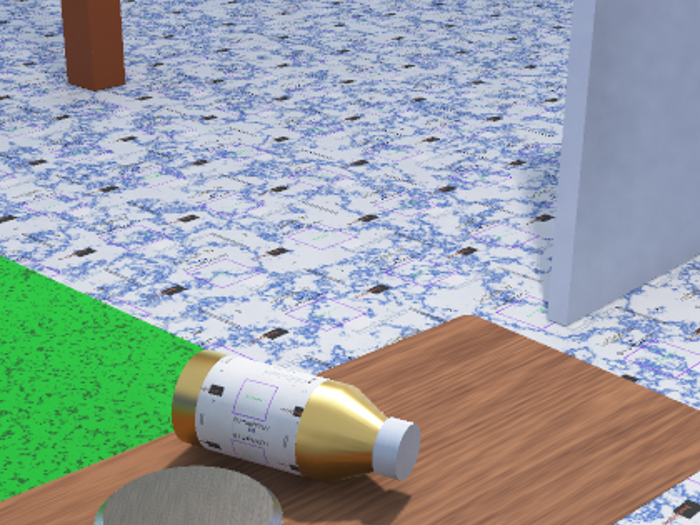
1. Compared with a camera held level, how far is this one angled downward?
22 deg.
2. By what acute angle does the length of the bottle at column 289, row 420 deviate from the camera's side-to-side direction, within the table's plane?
27 deg.
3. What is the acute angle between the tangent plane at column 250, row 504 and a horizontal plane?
0 deg.
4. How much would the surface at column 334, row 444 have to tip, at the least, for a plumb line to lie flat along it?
16 deg.
